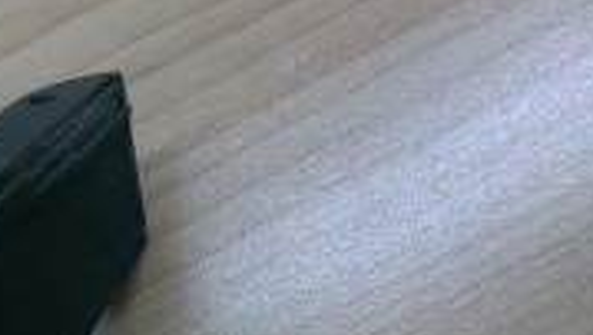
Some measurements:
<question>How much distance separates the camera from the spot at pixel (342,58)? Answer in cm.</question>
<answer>About 11.4 centimeters.</answer>
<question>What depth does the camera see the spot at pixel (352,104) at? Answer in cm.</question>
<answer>About 11.1 centimeters.</answer>
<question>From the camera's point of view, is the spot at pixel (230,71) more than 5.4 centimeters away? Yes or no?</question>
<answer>Yes.</answer>
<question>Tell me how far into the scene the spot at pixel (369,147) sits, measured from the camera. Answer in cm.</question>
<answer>About 10.9 centimeters.</answer>
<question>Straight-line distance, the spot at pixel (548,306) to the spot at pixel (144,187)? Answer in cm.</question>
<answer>About 6.1 centimeters.</answer>
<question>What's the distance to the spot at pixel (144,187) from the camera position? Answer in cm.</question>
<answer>About 11.2 centimeters.</answer>
